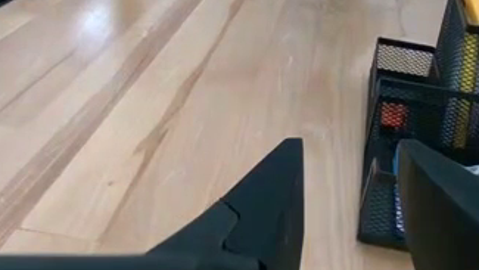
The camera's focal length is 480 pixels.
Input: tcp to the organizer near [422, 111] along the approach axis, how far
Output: Estimated 0.21 metres.
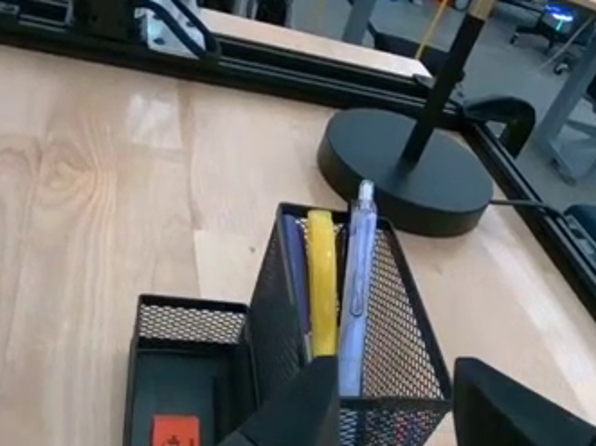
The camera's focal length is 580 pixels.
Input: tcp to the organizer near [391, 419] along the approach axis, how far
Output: Estimated 0.07 metres.
